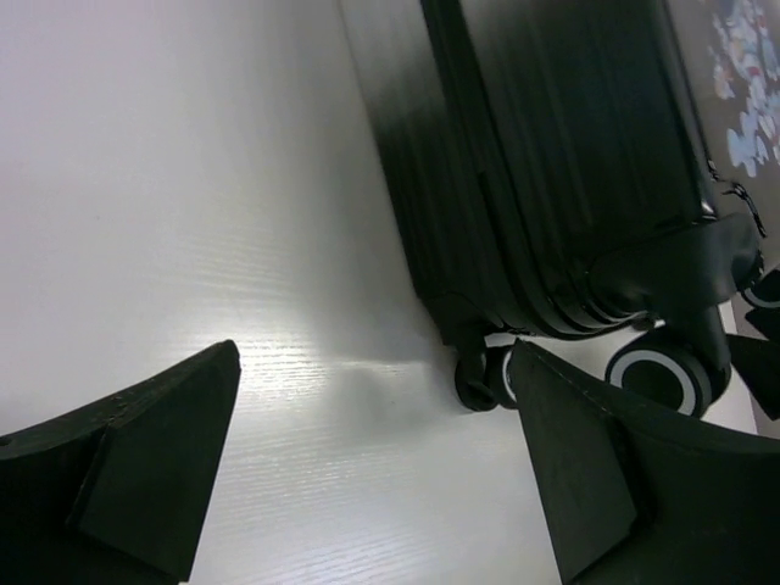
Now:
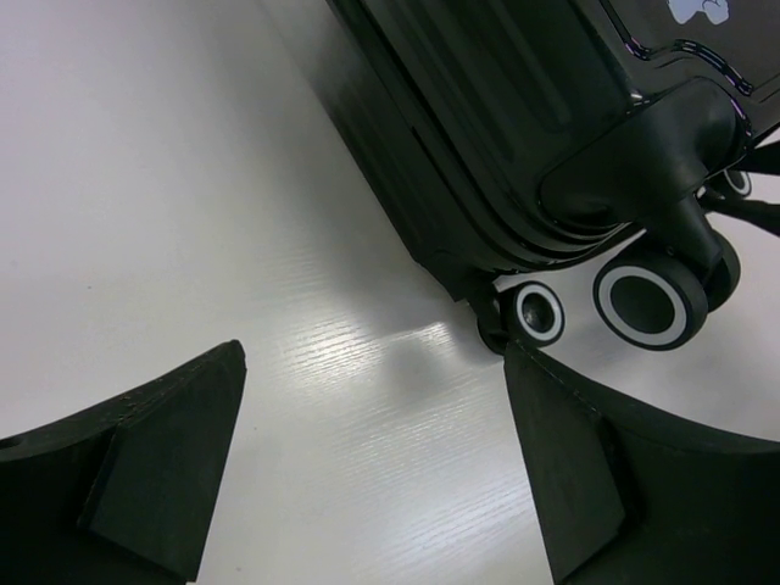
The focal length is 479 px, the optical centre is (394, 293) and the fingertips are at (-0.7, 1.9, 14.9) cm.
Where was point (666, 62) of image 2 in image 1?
[727, 191]
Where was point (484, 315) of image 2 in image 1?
[470, 365]
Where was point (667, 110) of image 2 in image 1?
[718, 232]
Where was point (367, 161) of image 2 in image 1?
[400, 191]
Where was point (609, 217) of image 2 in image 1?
[637, 305]
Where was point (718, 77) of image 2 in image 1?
[751, 219]
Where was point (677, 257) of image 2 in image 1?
[694, 354]
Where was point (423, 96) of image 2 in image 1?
[502, 151]
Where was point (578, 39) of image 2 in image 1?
[673, 147]
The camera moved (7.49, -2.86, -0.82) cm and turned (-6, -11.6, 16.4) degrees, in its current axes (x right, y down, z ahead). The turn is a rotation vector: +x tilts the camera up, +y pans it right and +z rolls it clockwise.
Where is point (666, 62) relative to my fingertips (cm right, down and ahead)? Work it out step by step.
Match in image 1: (727, 191)
Lens distortion: small
Corrected for the turn = (727, 191) rotated by (6, 11.6, -16.4) degrees = (851, -15)
Shift in x = 851 − 666 = 185 px
Pixels from centre = 851 − 394 = 457 px
Depth = (focal length × move right − pixels from centre × move ahead) / shift = (479 × 7.49 − 457 × (-0.82)) / 185 = (3587.71 − (-374.74)) / 185 = 3962.45 / 185 = 21.4 cm
Right of the camera ≈ 12.3 cm
Down from the camera ≈ -10.4 cm
Offset = (right, down, depth) − fingertips = (12.3, -10.4, 21.4) − (-0.7, 1.9, 14.9) = (13.0, -12.3, 6.5) cm
Would the fingertips close on that exact spot? no
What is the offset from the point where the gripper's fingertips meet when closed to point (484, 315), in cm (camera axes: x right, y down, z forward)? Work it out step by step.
Match in image 1: (470, 365)
Lens distortion: small
Corrected for the turn = (470, 365) rotated by (6, 11.6, -16.4) degrees = (583, 278)
Shift in x = 583 − 484 = 99 px
Pixels from centre = 583 − 394 = 189 px
Depth = (focal length × move right − pixels from centre × move ahead) / shift = (479 × 7.49 − 189 × (-0.82)) / 99 = (3587.71 − (-154.98)) / 99 = 3742.69 / 99 = 37.8 cm
Right of the camera = (x − centre x) × depth / focal length = (484 − 394) × 37.8 / 479 = 7.1 cm
Down from the camera = (y − centre y) × depth / focal length = (315 − 293) × 37.8 / 479 = 1.7 cm
Offset = (right, down, depth) − fingertips = (7.1, 1.7, 37.8) − (-0.7, 1.9, 14.9) = (7.8, -0.2, 22.9) cm
Would the fingertips close on that exact spot? no
